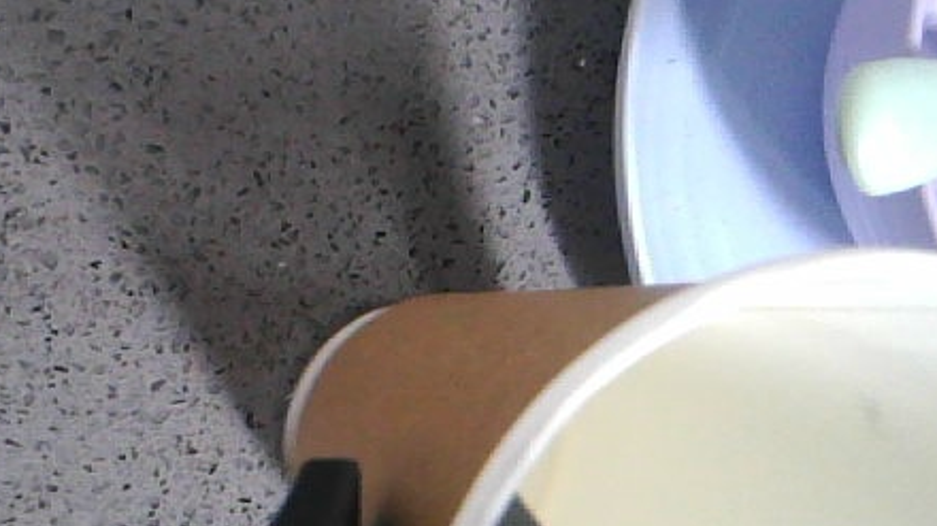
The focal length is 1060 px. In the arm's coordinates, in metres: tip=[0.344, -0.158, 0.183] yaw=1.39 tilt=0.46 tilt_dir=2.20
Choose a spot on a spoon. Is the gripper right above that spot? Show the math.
Spoon: at (918, 118)
Going straight down, the gripper lands at: (225, 375)
Error right in the image ≈ 0.092 m
Error up in the image ≈ 0.050 m
Image right, in the arm's axes = (cos(yaw), sin(yaw)) = (cos(1.39), sin(1.39)) = (0.180, 0.984)
Image up, in the arm's axes = (-sin(yaw), cos(yaw)) = (-0.984, 0.180)
Move = error right × image right + error up × image up = 0.092 × (0.180, 0.984) + 0.050 × (-0.984, 0.180) = (-0.033, 0.100) m
New position = tip + move = (0.344, -0.158) + (-0.033, 0.100) = (0.311, -0.058) m
Distance to move = √((-0.033)² + 0.100²) = 0.105 m
Lined up (within 0.02 m)? 0.105 ≥ 0.02, so no
